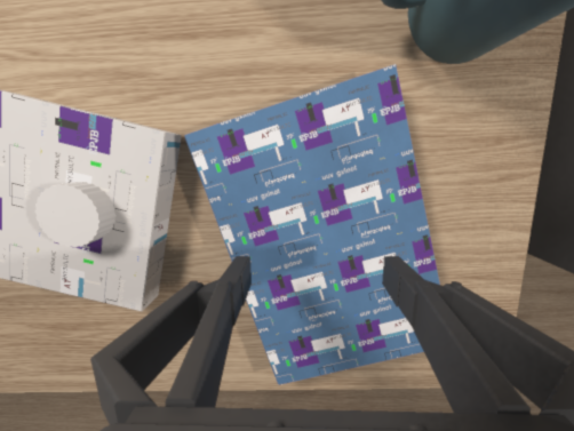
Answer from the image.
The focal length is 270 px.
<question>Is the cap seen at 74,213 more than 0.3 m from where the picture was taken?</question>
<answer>no</answer>
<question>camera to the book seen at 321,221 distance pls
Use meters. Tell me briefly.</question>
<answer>0.218 m or so.</answer>
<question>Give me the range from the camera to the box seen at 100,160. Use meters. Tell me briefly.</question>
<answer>Around 0.211 m.</answer>
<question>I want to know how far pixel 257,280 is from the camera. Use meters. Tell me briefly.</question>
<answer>Looks like 0.231 m.</answer>
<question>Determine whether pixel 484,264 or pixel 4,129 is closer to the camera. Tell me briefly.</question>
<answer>Looks like pixel 4,129.</answer>
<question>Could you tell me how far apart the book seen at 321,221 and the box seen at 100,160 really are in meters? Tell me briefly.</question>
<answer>It's about 0.178 m.</answer>
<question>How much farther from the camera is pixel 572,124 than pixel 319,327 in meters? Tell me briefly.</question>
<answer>My estimate is 0.286 m.</answer>
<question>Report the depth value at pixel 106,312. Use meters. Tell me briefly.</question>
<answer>Close to 0.275 m.</answer>
